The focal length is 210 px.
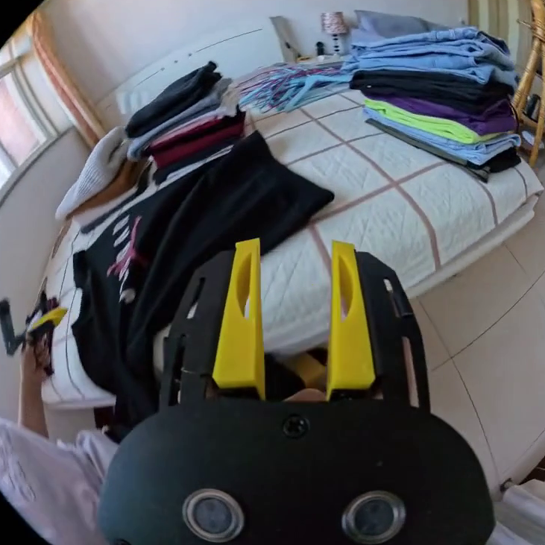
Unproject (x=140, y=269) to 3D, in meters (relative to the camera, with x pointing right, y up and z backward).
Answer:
(-0.235, 0.005, -0.336)

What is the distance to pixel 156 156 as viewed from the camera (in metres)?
0.451

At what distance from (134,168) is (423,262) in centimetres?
72.8

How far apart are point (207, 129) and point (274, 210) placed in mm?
310

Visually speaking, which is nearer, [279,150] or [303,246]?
[303,246]

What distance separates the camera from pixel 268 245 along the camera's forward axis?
277 millimetres

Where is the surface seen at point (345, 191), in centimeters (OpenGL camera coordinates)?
(10.8, 12.2, -28.8)

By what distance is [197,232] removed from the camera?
33.2cm

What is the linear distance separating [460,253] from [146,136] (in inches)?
26.23

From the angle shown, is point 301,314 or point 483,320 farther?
point 483,320

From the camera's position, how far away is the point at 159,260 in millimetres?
317

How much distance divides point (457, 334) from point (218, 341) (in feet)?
2.563

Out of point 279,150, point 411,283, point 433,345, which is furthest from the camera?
point 433,345

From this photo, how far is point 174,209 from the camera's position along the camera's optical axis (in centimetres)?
36.2

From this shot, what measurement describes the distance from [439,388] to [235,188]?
0.780 meters

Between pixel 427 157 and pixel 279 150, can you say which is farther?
pixel 279 150

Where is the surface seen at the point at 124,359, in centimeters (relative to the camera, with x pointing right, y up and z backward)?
(-24.2, -13.7, -27.6)

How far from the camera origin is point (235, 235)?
0.301 metres

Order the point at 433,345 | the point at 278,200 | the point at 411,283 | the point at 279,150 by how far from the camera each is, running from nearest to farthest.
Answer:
the point at 411,283, the point at 278,200, the point at 279,150, the point at 433,345

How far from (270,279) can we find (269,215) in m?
0.098

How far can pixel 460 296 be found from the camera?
54.6 cm

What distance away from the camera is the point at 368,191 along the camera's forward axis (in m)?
0.275

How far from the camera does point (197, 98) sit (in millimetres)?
334
